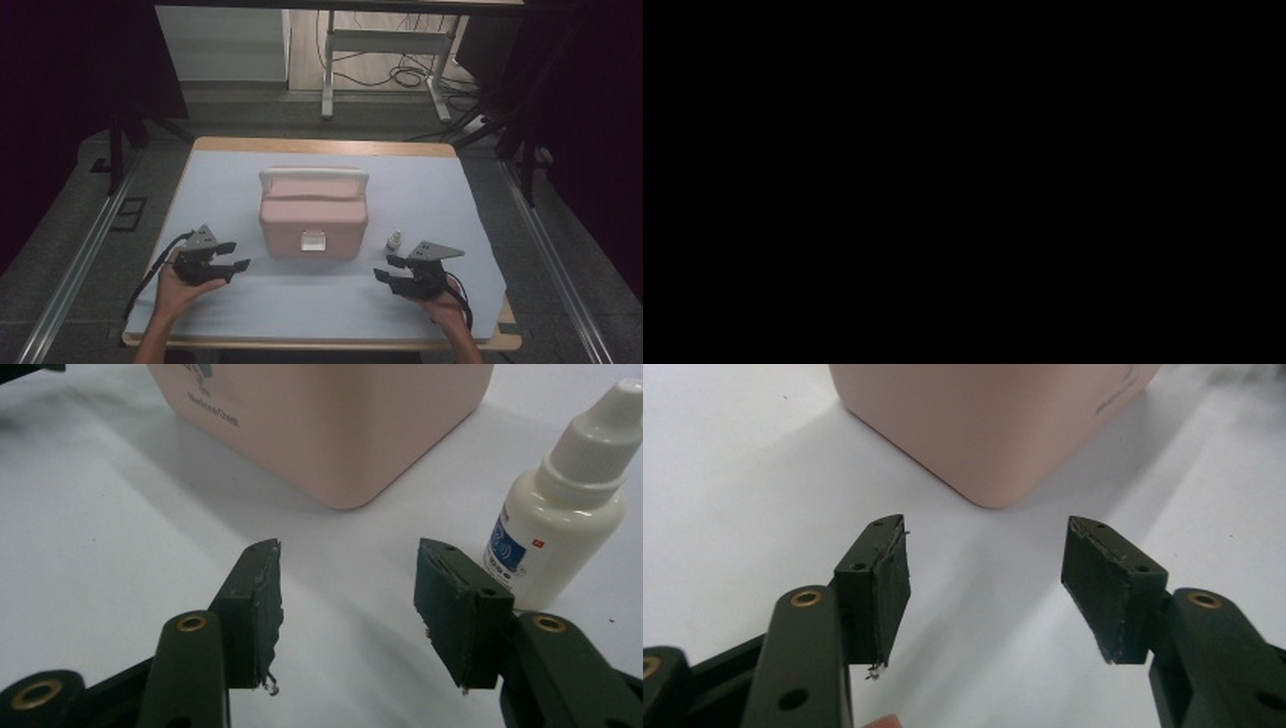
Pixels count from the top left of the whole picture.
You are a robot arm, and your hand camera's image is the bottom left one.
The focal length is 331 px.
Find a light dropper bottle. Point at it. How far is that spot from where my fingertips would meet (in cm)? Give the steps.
Where the fingertips would meet: pixel (346, 565), depth ~ 11.2 cm
Light dropper bottle: pixel (567, 508), depth ~ 9.4 cm
Ahead = object depth - fingertip depth = 9.4 - 11.2 = -1.8 cm
Right of the fingertips ~ 6.2 cm
Down from the fingertips ~ -1.7 cm
Straight-line distance = sqrt(ahead**2 + right**2 + down**2) = sqrt((-1.8)**2 + 6.2**2 + (-1.7)**2) = 6.7 cm
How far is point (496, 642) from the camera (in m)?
0.071
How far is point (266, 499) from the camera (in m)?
0.195
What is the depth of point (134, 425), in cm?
27.5
